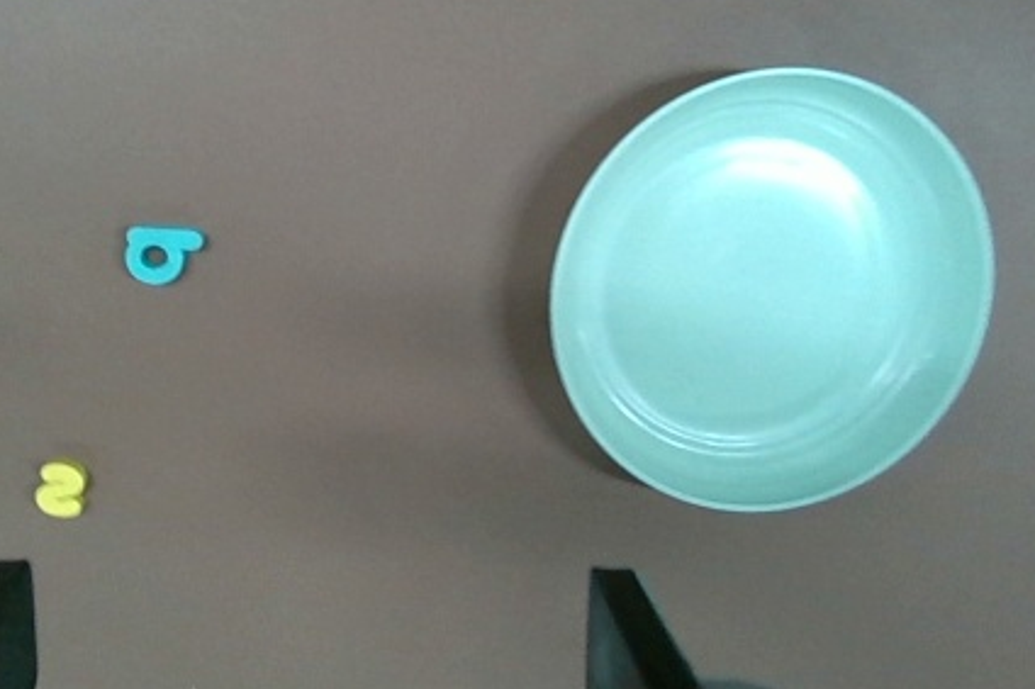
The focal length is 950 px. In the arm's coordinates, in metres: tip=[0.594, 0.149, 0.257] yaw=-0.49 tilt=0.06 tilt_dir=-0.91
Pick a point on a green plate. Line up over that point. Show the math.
Green plate: at (773, 286)
Going straight down, the gripper lands at: (318, 296)
Offset right in the image ≈ 0.207 m
Offset up in the image ≈ 0.001 m
Image right, in the arm's axes = (cos(yaw), sin(yaw)) = (cos(-0.49), sin(-0.49)) = (0.882, -0.471)
Image up, in the arm's axes = (-sin(yaw), cos(yaw)) = (0.471, 0.882)
Move = offset right × image right + offset up × image up = 0.207 × (0.882, -0.471) + 0.001 × (0.471, 0.882) = (0.183, -0.097) m
Goal = tip + move = (0.594, 0.149) + (0.183, -0.097) = (0.777, 0.052) m
Distance to move = √(0.183² + (-0.097)²) = 0.207 m
Lined up to begin with (within 0.02 m)? 0.207 ≥ 0.02, so no
